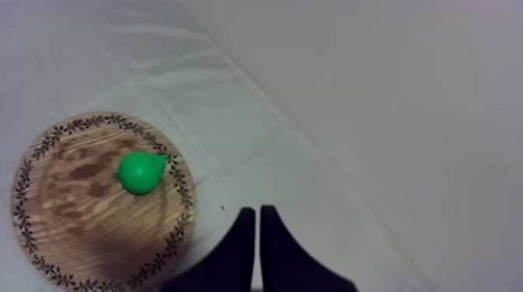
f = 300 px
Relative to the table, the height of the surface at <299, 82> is 2.3 inches.
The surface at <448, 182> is 6.5 inches above the table.
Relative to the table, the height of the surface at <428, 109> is 8.5 inches.
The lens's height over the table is 18.2 inches.
